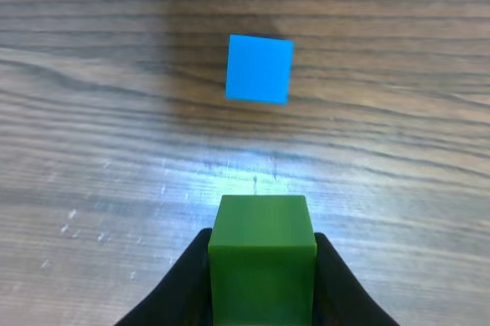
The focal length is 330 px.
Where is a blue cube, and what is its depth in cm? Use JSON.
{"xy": [259, 67], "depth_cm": 13.9}
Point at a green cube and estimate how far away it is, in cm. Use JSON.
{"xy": [263, 251], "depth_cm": 7.8}
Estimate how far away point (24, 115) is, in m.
0.167
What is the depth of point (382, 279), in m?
0.195
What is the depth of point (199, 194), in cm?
17.9
